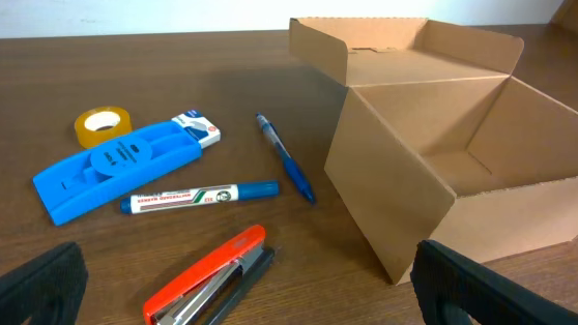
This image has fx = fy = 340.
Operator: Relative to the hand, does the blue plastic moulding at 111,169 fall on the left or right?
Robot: left
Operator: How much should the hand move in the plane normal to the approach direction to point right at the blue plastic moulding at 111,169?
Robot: left 0.123 metres; down 0.080 metres
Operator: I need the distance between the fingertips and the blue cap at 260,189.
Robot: 0.217 metres
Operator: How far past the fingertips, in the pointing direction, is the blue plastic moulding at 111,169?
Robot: 0.181 metres
